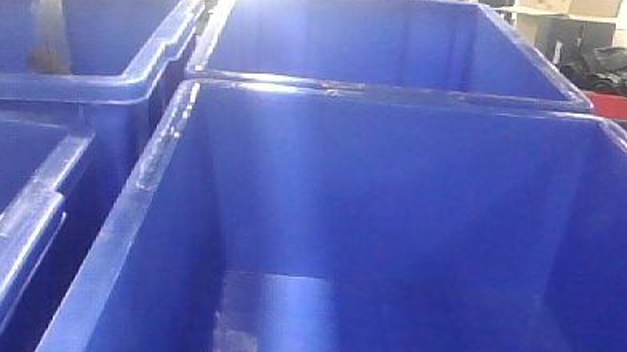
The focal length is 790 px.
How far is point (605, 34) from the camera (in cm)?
268.3
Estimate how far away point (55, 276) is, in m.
0.42
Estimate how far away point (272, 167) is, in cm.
63.9
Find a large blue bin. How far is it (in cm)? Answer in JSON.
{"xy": [311, 37], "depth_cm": 104.6}
